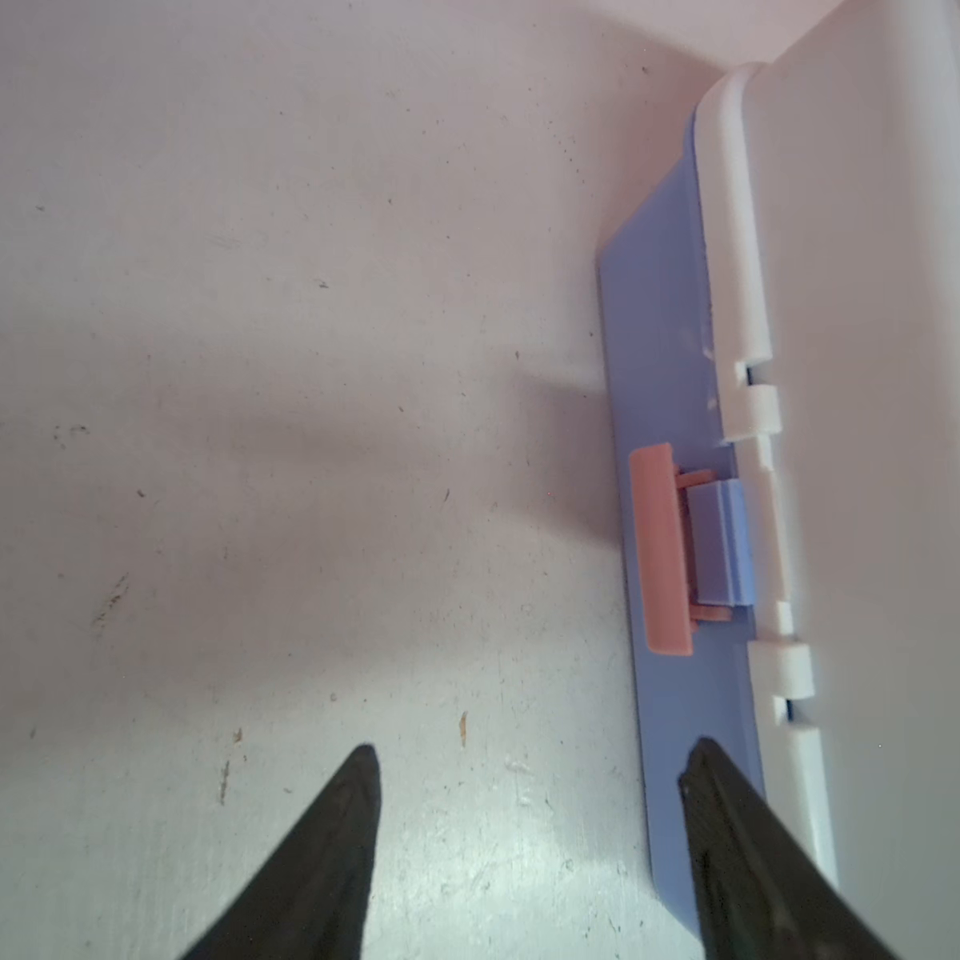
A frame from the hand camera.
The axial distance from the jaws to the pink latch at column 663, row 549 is 0.05 m.
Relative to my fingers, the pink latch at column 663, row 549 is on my right.
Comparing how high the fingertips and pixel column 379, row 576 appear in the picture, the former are lower.
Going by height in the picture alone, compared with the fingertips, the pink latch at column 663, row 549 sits higher.
